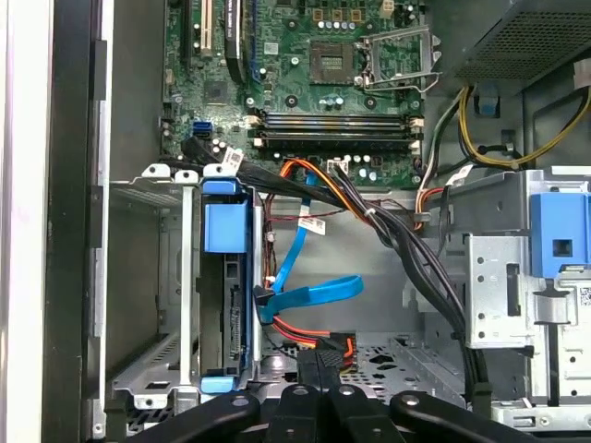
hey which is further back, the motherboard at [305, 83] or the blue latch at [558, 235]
motherboard
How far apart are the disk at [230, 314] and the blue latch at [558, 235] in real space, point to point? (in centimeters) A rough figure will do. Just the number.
18
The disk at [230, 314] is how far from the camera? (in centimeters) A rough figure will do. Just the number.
20
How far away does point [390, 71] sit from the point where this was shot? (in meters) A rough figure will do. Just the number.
0.35
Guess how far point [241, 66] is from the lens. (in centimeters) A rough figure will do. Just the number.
30
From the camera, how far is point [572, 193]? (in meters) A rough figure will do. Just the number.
0.19
